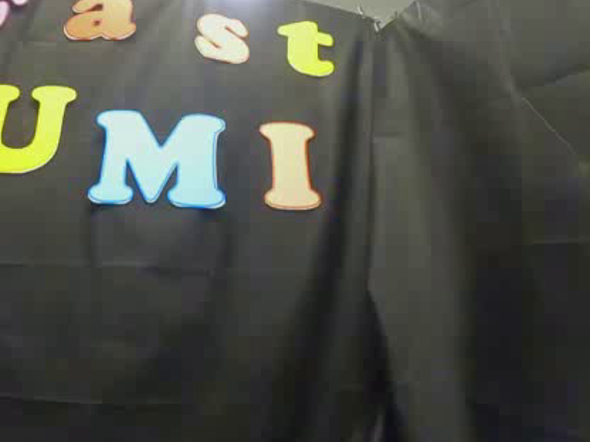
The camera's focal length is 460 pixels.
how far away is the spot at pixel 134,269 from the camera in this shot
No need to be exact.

1.1 metres

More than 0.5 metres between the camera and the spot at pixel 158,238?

Yes

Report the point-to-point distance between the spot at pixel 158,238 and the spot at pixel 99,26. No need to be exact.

0.8 metres

